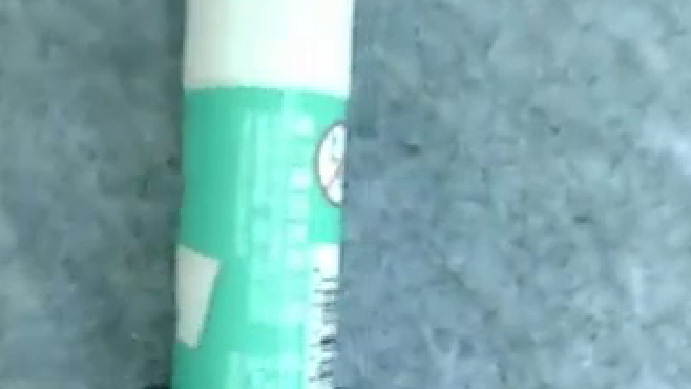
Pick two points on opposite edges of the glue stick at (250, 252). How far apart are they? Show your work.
Real size ≈ 1.8 cm
Opposite edges: (176, 249), (338, 257)
Size in the image = √((338 − 176)² + (257 − 249)²) = 162 px
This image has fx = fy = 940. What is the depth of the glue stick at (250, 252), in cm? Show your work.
Distance from the camera = focal length × real size ÷ size in the image = 940 × 1.8 ÷ 162 = 10.4 cm
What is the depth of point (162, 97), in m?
0.126
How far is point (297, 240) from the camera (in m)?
0.104
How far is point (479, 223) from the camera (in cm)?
12.1
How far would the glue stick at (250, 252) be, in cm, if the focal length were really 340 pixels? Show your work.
Distance from the camera = focal length × real size ÷ size in the image = 340 × 1.8 ÷ 162 = 3.8 cm
